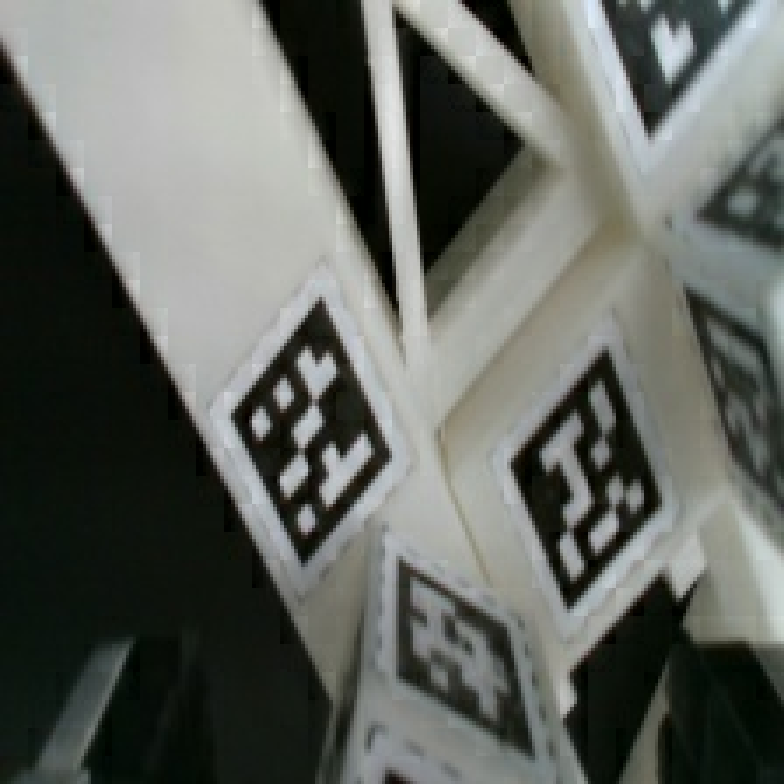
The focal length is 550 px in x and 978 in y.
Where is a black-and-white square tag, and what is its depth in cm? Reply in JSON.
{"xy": [309, 428], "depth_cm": 9.7}
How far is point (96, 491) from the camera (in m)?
0.180
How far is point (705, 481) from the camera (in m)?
0.100
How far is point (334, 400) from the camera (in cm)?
9.6
